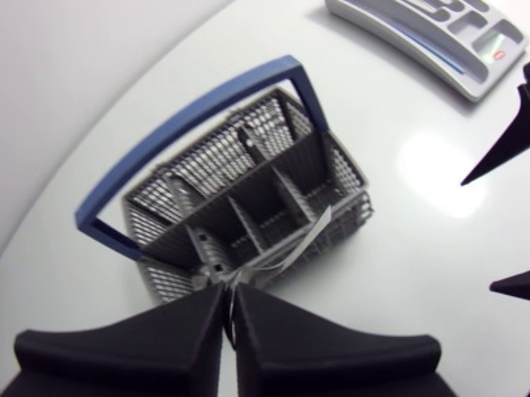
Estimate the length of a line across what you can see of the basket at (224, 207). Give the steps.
True span ≈ 22.2 cm
Edge pixels: (130, 257), (329, 132)
Apparent span = √((329 − 130)² + (257 − 132)²) = 235 px
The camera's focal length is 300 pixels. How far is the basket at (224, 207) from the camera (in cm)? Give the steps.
Distance from the camera = focal length × true span ÷ apparent span = 300 × 22.2 ÷ 235 = 28.3 cm
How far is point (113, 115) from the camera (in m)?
0.589
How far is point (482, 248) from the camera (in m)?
0.254
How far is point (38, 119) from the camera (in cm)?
51.7
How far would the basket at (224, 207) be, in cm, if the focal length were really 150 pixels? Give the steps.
Distance from the camera = focal length × true span ÷ apparent span = 150 × 22.2 ÷ 235 = 14.2 cm
